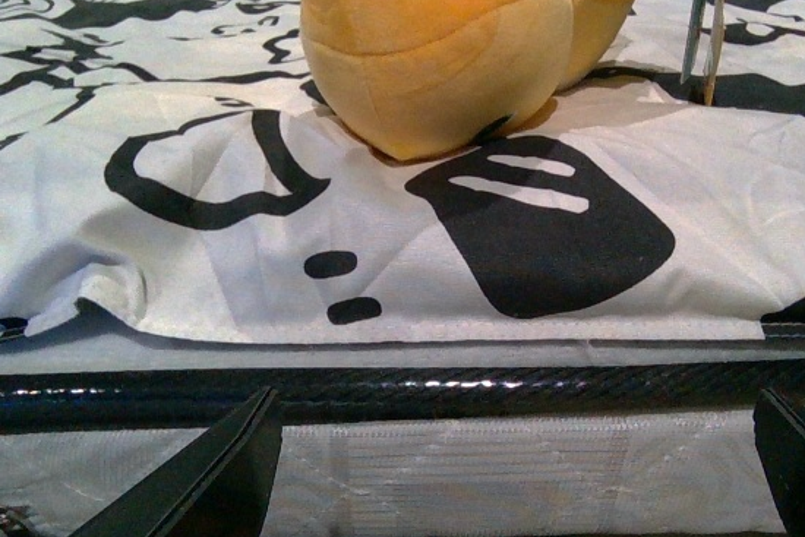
Q: Before grasping the plush toy, what lateral and vertical alignment move is needed? Use a full sentence.
A: Relative to where the gripper currently aims, the plush toy lies 1.5 centimeters to the left and 4.7 centimeters up.
Q: How far away does the plush toy sit from the point where this was shot? Use a full sentence.
A: The plush toy is at a depth of 18.3 centimeters.
